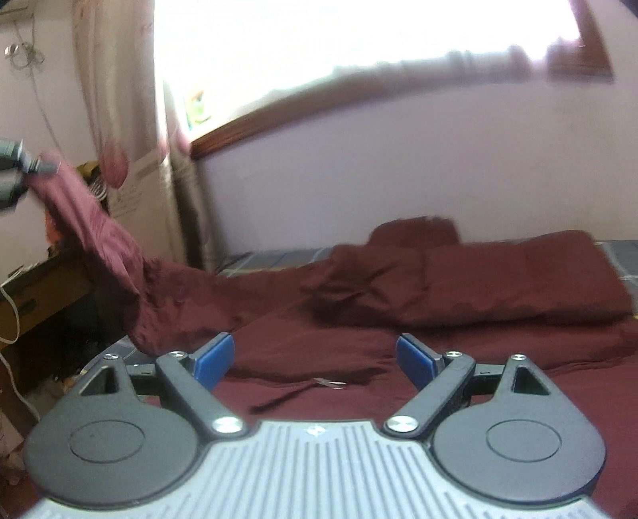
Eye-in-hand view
### From where the camera stands, is the small pale tag at 330,383 or the bed at 278,255 closer?
the small pale tag

### Depth estimate for the spot at pixel 101,153, please. Use cm.
67.1 cm

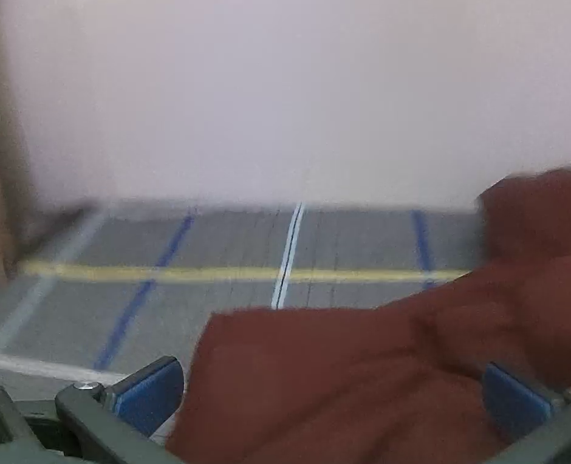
### From where the camera stands, is the spot at pixel 211,241 or the spot at pixel 132,126 closer?
the spot at pixel 211,241

### Depth estimate for the bed at 231,261, please. Use cm.
34.3 cm

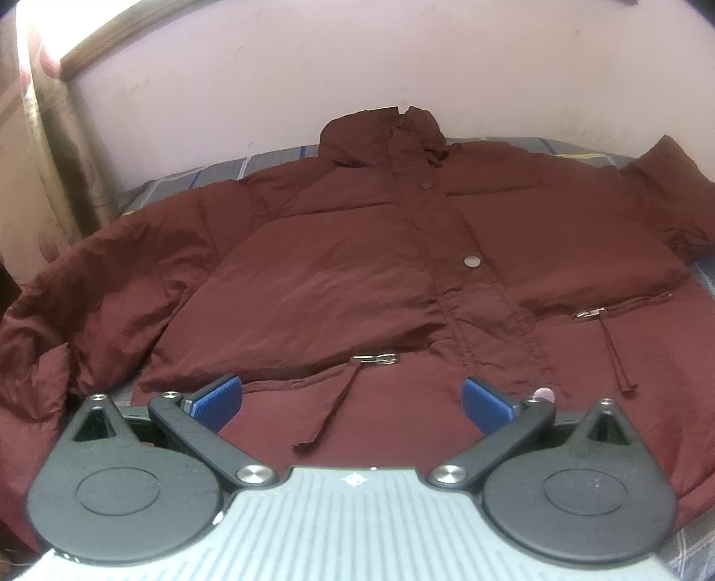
### From where the camera stands, is the spot at pixel 561,84 or the jacket at 357,277 closer?
the jacket at 357,277

### Depth estimate for the spot at pixel 380,214, please. Use cm.
33.4 cm

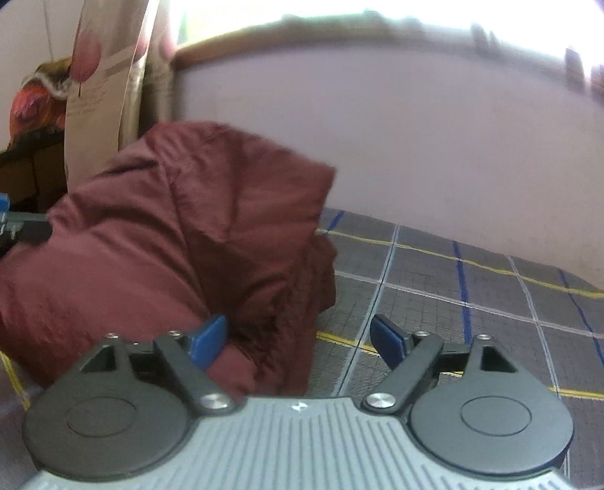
### From where the camera stands, is the spot at pixel 135,58 or the grey checked bedcover at 472,302 closer?
the grey checked bedcover at 472,302

### Depth estimate for the spot at pixel 458,293, please. Use cm.
28.6 cm

